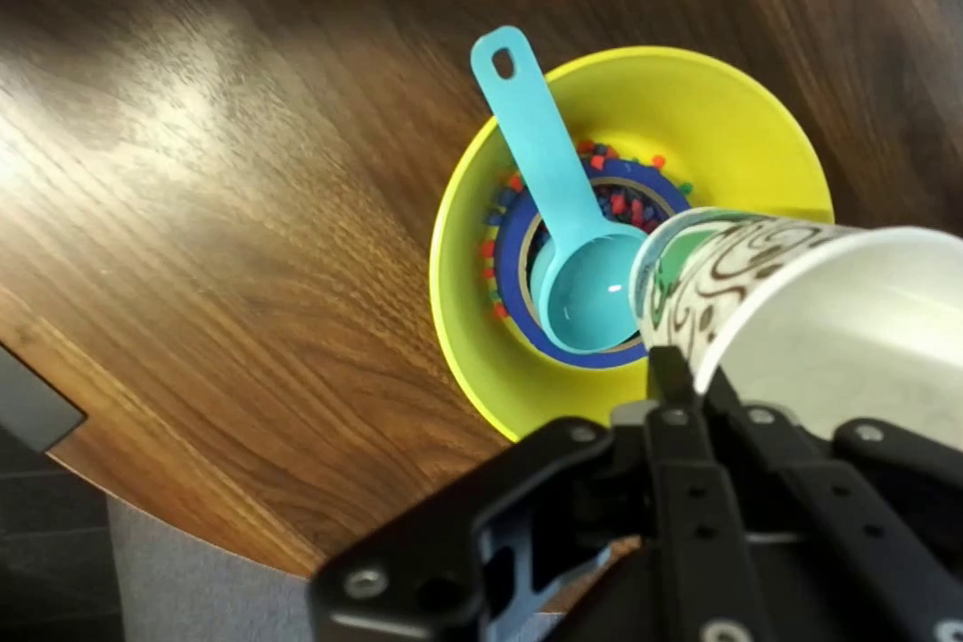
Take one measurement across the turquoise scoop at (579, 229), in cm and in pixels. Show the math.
Real size ≈ 13.2 cm
Endpoints: (533, 51), (610, 348)
Size in the image = √((610 − 533)² + (348 − 51)²) = 307 px
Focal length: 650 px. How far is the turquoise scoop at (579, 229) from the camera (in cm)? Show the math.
Depth = focal length × real size ÷ size in the image = 650 × 13.2 ÷ 307 = 27.9 cm
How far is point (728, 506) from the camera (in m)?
0.093
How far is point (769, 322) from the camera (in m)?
0.223
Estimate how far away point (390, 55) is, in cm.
28.6
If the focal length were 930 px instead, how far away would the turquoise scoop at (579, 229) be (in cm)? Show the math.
Depth = focal length × real size ÷ size in the image = 930 × 13.2 ÷ 307 = 40.0 cm
